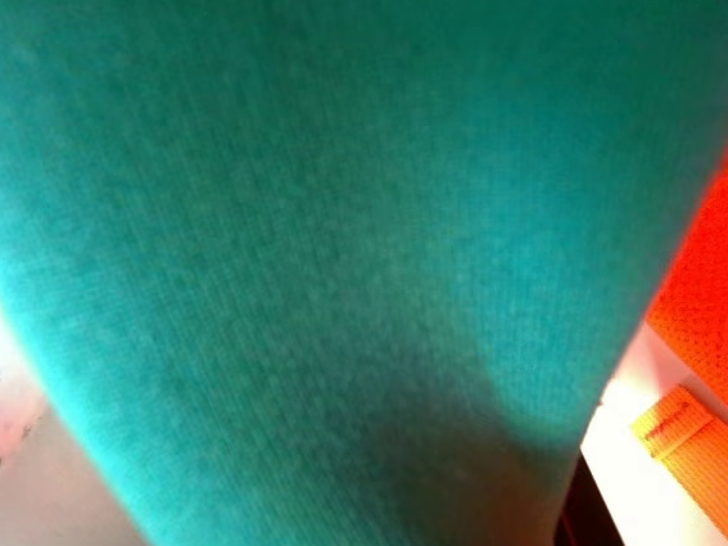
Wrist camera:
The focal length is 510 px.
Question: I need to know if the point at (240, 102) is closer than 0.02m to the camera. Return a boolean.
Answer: False

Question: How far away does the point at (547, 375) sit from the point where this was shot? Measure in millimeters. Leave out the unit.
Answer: 62

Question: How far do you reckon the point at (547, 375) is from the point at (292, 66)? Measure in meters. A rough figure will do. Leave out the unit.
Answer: 0.05

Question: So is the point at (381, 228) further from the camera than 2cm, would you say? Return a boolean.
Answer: True

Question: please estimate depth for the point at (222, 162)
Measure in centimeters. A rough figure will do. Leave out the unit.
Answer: 5

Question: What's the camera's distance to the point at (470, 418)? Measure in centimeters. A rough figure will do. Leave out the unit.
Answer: 6

